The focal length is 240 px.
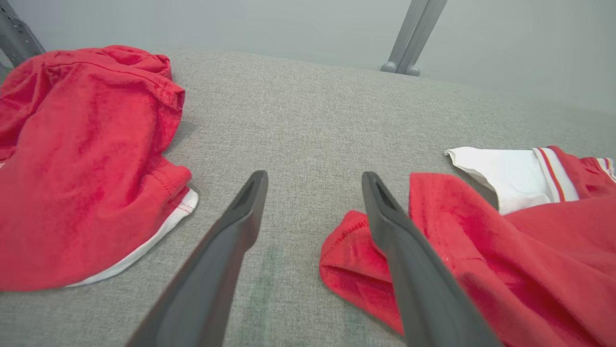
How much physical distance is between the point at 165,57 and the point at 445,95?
34.9 centimetres

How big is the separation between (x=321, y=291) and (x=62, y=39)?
0.909 metres

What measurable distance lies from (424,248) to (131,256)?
16.5 cm

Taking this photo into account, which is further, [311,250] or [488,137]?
[488,137]

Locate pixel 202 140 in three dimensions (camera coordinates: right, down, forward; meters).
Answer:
(-0.096, -0.023, 0.212)

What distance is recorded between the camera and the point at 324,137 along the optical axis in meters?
0.231

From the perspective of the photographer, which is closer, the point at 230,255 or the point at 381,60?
the point at 230,255

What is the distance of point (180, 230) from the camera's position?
0.164 meters

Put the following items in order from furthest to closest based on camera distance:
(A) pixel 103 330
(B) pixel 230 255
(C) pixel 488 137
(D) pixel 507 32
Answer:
(D) pixel 507 32 > (C) pixel 488 137 > (A) pixel 103 330 > (B) pixel 230 255

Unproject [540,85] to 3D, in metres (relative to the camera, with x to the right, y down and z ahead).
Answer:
(0.669, -0.229, 0.643)

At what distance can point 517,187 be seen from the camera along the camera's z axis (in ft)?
0.691

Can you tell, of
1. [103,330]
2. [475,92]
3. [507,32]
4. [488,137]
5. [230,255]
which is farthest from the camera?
[507,32]

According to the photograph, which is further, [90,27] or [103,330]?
[90,27]

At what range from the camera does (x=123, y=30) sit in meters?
0.577

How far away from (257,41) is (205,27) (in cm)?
13.0

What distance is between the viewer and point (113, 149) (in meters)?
0.161

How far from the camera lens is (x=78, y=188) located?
146 millimetres

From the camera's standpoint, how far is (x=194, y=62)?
0.293 m

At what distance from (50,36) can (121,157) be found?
0.785 meters

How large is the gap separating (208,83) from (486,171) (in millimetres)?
301

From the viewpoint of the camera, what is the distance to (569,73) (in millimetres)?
606

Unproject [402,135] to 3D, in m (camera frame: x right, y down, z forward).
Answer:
(0.099, -0.031, 0.245)

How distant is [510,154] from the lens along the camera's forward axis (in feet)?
0.806
